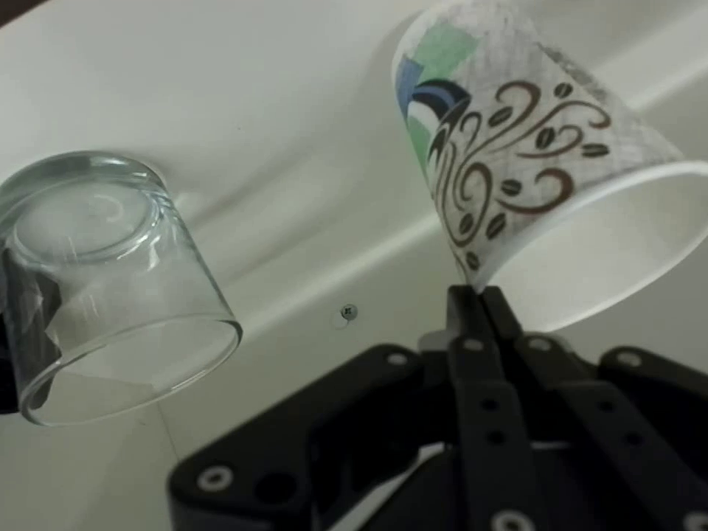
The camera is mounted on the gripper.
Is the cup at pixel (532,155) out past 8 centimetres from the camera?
yes
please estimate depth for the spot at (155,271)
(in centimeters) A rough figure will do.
20
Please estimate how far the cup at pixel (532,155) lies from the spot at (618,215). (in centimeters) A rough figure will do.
6
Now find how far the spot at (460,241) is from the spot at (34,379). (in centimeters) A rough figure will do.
14
